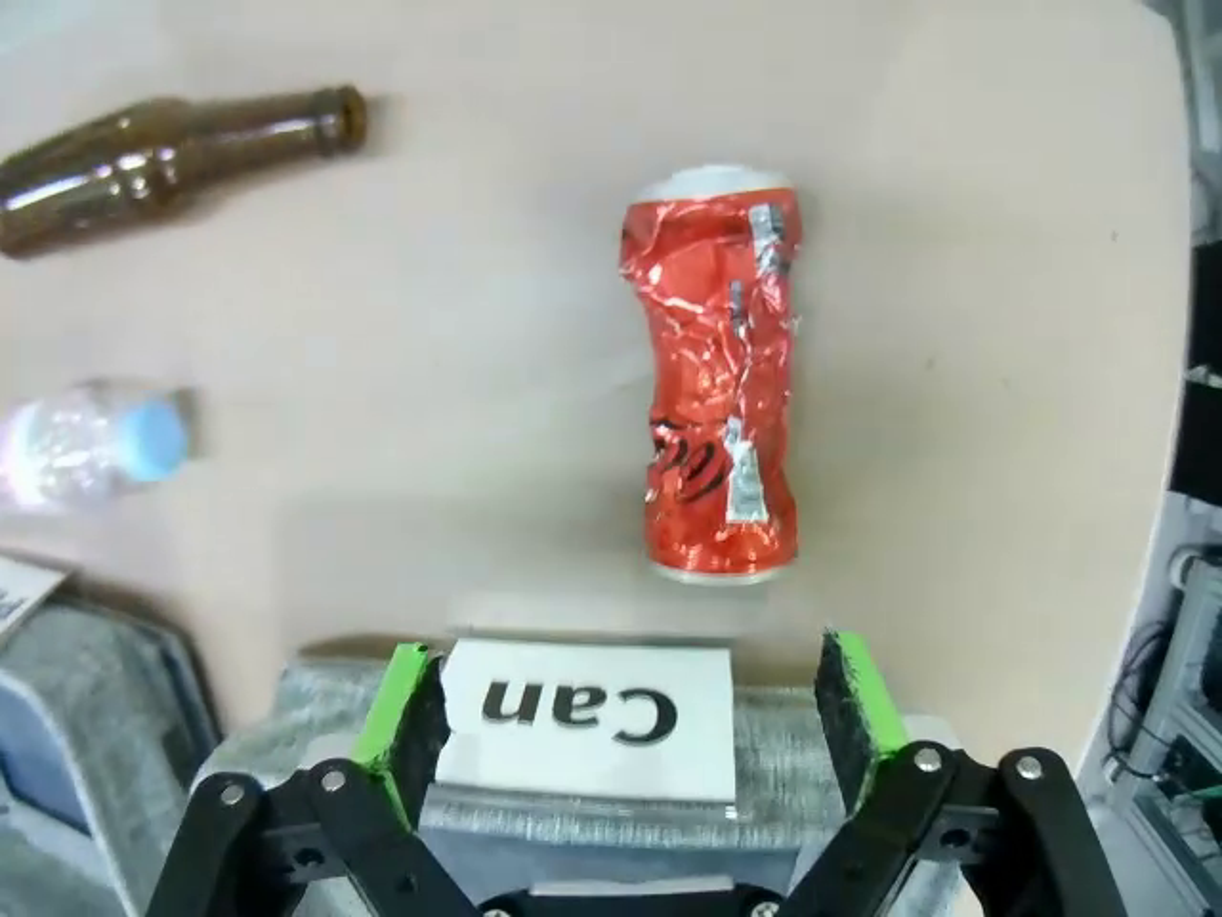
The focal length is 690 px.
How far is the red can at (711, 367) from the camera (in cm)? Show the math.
Physical size ≈ 12.6 cm
Endpoints: (711, 167), (711, 581)
Size in pixels = 581 - 167 = 414 px
Depth = focal length * physical size / size in pixels = 690 * 12.6 / 414 = 21.0 cm
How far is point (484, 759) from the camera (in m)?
0.21
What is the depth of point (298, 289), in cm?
25.2
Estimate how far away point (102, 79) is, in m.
0.23
